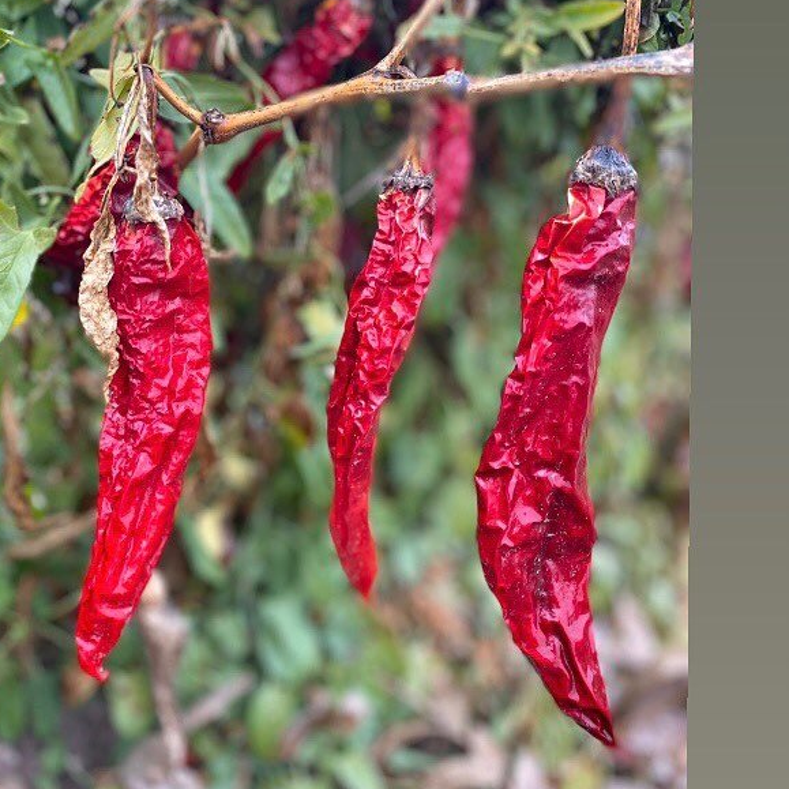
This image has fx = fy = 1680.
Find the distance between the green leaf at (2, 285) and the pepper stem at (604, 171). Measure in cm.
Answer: 12.2 centimetres
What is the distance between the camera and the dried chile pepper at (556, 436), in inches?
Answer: 13.1 inches
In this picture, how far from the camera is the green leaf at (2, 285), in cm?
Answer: 34.0 centimetres
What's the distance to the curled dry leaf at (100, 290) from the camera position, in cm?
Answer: 33.2 centimetres
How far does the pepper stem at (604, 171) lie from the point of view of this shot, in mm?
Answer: 323 millimetres
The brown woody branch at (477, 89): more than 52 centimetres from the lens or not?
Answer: no
